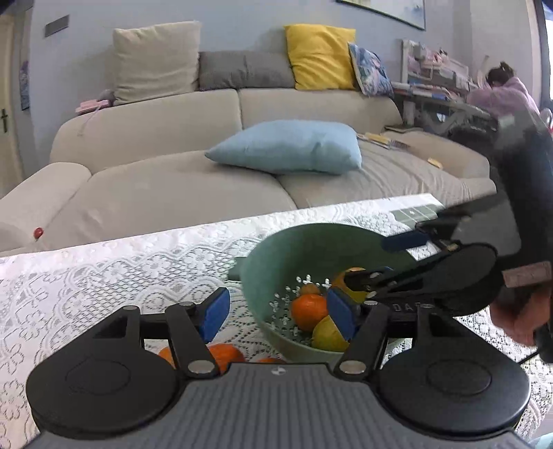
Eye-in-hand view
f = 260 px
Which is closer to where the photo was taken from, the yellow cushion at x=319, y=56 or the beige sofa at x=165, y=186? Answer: The beige sofa.
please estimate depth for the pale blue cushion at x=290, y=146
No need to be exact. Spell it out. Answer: Sixty-nine centimetres.
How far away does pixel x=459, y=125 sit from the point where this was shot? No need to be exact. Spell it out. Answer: One hundred fifteen centimetres.
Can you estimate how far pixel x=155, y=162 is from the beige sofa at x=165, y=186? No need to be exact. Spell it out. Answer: Twenty-seven centimetres.
